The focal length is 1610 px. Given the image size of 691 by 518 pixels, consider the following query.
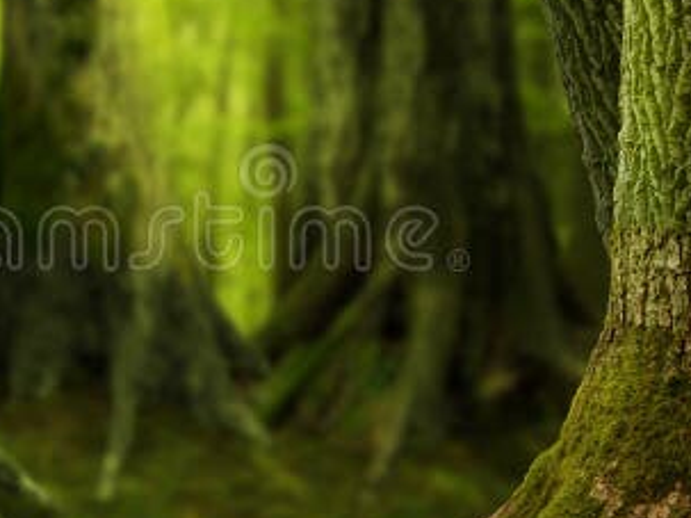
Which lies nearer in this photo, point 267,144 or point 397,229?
point 397,229

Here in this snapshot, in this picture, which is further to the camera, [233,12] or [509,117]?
[233,12]

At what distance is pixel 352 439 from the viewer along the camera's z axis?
403 inches

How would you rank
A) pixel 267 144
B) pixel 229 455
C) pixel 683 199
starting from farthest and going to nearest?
pixel 267 144
pixel 229 455
pixel 683 199

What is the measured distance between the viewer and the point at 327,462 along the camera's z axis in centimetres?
1003

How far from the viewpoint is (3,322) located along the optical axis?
9.93m

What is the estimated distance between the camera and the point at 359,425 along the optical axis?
10.3 metres

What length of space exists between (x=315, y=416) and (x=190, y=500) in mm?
1387

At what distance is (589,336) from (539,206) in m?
0.92

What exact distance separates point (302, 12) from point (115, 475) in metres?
9.28

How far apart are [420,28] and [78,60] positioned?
2300 mm

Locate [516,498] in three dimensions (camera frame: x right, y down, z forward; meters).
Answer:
(0.56, 0.80, 5.55)

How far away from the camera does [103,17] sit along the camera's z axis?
33.1ft

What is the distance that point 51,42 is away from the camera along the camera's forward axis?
9.97 meters

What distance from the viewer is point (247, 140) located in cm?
2037

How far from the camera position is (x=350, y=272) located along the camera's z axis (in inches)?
430

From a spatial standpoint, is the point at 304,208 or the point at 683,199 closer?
the point at 683,199

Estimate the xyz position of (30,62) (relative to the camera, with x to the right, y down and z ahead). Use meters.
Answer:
(-1.98, -1.24, 10.01)

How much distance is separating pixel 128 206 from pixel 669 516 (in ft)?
18.1

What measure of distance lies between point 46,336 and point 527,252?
124 inches

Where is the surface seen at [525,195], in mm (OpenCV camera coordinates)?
(1148, -416, 10645)

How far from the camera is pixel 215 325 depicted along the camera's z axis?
10.5 metres

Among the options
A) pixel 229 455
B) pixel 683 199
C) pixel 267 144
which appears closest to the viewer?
pixel 683 199
